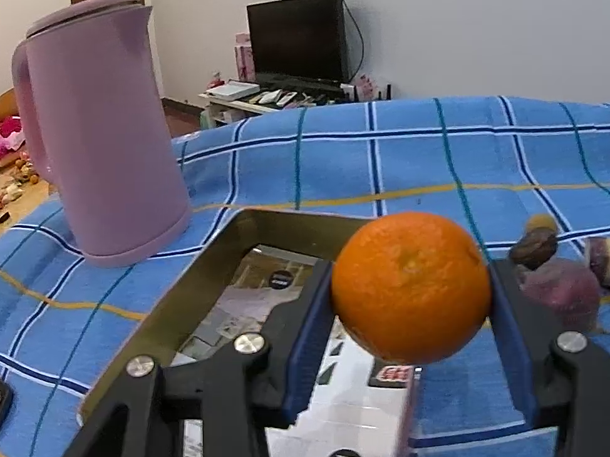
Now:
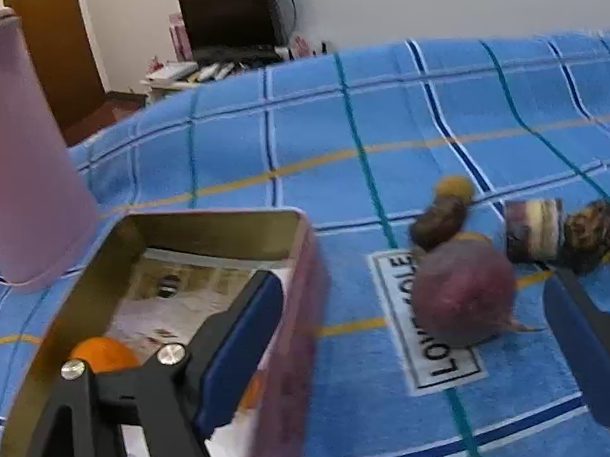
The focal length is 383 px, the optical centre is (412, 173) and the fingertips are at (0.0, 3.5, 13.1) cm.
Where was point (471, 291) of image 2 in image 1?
[573, 295]
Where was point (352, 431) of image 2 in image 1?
[462, 408]
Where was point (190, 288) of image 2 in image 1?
[300, 284]
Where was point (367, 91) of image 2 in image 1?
[463, 135]
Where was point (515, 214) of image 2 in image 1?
[597, 246]
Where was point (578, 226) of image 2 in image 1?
out of view
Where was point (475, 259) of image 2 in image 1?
[577, 271]
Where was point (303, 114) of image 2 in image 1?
[405, 148]
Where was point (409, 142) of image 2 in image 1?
[499, 184]
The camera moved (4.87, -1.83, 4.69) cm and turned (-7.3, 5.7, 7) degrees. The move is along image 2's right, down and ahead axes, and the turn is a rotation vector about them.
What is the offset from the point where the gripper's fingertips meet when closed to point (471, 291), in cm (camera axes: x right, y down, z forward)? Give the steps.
Same point in image 1: (573, 295)
Lens distortion: too large to triangulate
Depth by eye ≈ 15.4 cm
Right of the camera ≈ 2.5 cm
Down from the camera ≈ 5.0 cm
From the fingertips = (right, down, depth) - fingertips = (2.5, 5.0, 15.4) - (0.0, 3.5, 13.1) = (2.5, 1.5, 2.3) cm
Between the fingers? no
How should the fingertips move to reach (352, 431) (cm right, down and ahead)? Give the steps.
Same point in image 1: (462, 408)
Lens distortion: too large to triangulate
Depth by eye ≈ 14.0 cm
Right of the camera ≈ -2.6 cm
Down from the camera ≈ 11.4 cm
From the fingertips = (right, down, depth) - fingertips = (-2.6, 11.4, 14.0) - (0.0, 3.5, 13.1) = (-2.6, 7.9, 0.9) cm
Between the fingers? no
